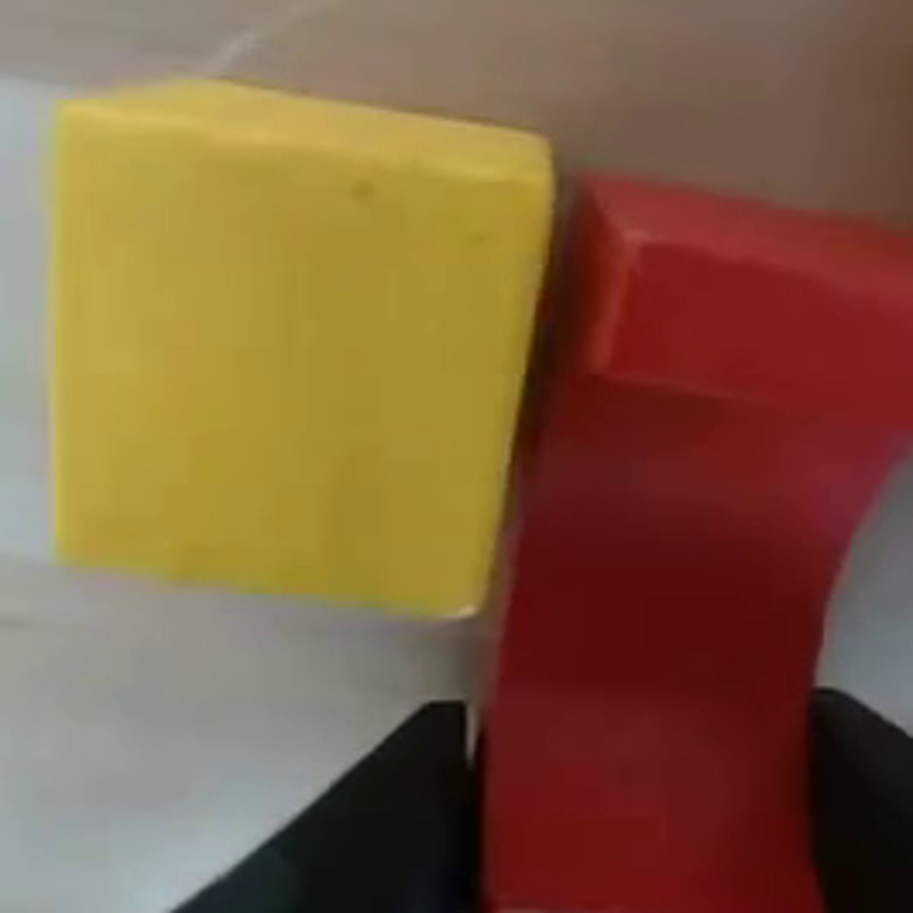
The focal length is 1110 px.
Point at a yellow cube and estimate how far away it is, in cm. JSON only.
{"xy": [300, 238], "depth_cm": 6.7}
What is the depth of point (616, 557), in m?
0.090
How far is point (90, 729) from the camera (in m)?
0.119
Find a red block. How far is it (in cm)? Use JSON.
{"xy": [787, 341], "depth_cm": 7.2}
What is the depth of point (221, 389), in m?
0.071
